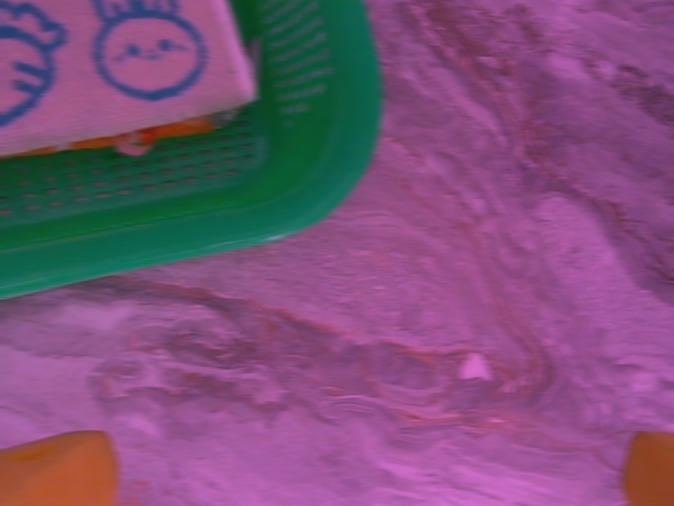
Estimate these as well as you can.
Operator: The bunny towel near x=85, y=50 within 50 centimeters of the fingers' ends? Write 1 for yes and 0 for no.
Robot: 1
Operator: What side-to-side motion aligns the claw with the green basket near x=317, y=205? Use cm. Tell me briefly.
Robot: Something like 2.1 centimeters to the left.
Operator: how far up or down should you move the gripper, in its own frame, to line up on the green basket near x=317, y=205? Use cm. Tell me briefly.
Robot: Around 0.6 centimeters up, I think.
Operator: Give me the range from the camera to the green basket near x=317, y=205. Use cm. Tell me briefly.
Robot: Estimated at 20.6 centimeters.
